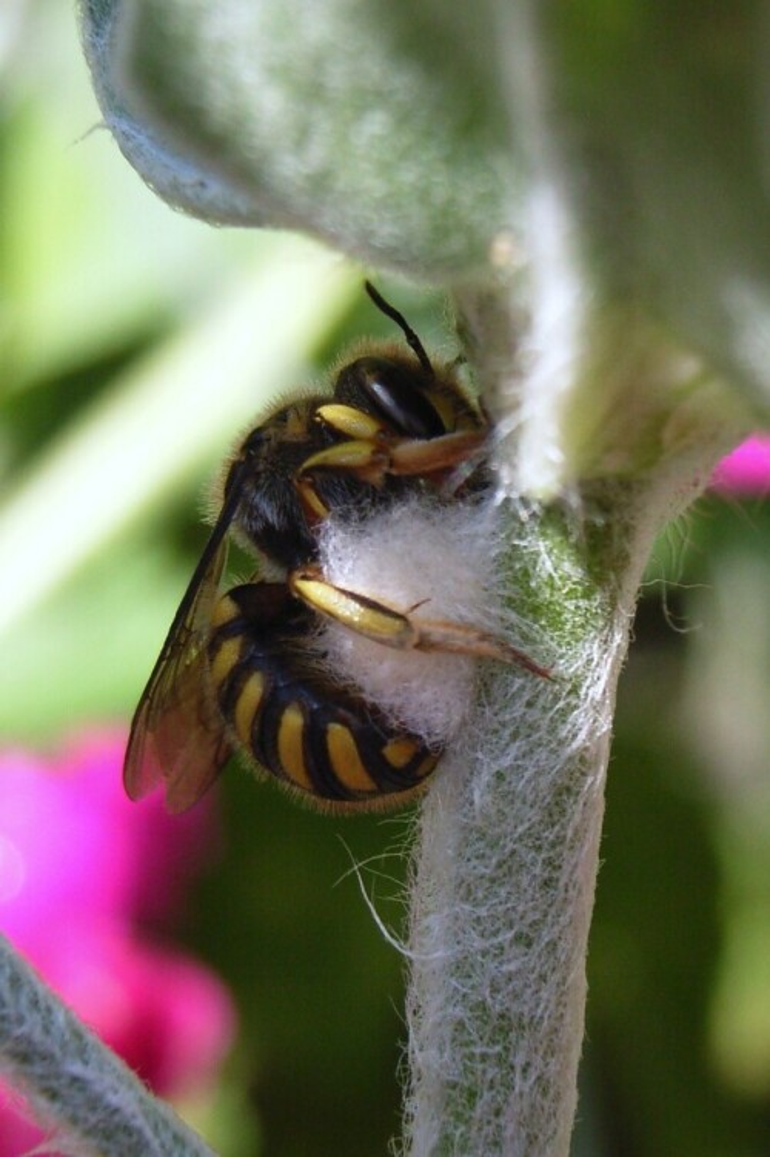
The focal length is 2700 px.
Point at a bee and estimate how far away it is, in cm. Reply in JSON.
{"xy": [285, 601], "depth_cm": 6.3}
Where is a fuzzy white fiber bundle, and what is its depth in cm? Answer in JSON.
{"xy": [419, 587], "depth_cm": 5.4}
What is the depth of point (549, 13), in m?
0.043
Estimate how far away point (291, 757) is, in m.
0.060
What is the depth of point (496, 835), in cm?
5.2
